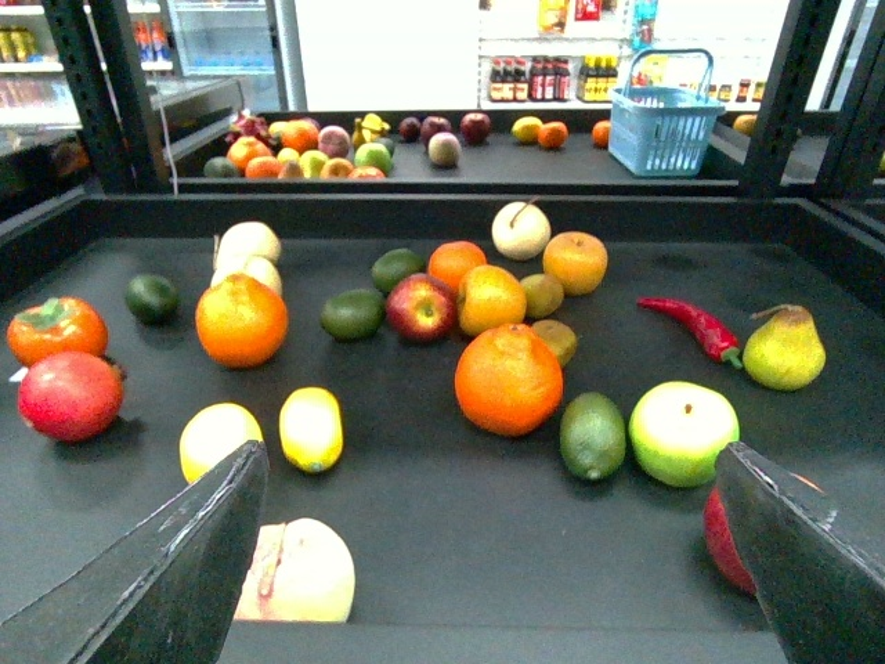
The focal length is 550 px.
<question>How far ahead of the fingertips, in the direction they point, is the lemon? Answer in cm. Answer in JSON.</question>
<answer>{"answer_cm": 30.4}</answer>
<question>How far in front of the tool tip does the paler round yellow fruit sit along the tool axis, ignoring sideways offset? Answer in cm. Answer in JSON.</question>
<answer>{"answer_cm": 27.3}</answer>
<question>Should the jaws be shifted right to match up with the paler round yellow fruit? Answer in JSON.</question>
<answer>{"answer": false}</answer>
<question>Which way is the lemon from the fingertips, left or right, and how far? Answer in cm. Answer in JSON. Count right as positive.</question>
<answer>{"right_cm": -12.2}</answer>
